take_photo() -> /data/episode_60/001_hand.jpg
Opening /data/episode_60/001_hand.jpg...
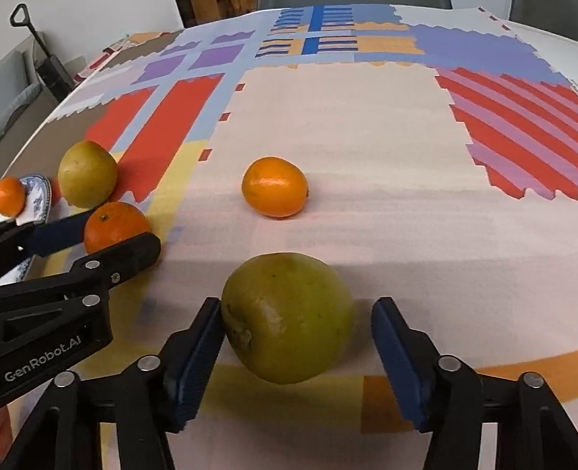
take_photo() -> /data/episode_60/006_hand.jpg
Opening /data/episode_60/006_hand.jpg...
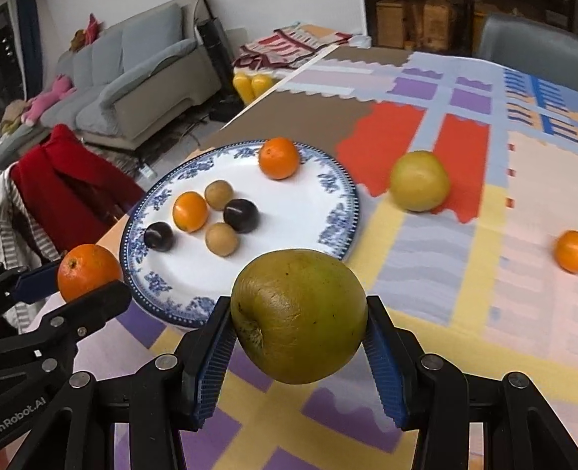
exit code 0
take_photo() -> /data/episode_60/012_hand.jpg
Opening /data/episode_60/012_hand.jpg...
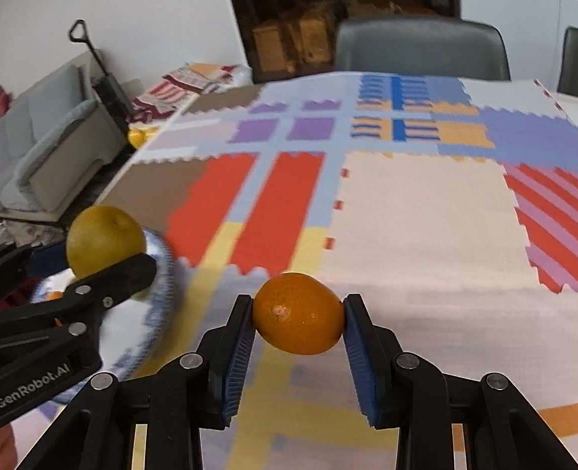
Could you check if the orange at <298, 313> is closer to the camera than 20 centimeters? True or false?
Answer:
true
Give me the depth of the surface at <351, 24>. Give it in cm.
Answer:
50.2 centimeters
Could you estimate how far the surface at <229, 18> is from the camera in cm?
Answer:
124.7 centimeters
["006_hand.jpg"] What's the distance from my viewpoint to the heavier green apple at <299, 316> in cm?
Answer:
8.8 centimeters
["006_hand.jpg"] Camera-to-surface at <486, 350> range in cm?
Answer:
15.8 centimeters
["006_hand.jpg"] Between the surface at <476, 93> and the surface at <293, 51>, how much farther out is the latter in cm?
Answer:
85.0 centimeters
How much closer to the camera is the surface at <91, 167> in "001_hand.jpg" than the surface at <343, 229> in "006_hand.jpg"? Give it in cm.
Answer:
5.4 centimeters
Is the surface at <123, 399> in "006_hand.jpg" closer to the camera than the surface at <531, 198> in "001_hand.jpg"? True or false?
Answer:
true
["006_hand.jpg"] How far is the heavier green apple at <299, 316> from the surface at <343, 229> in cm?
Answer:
14.9 centimeters
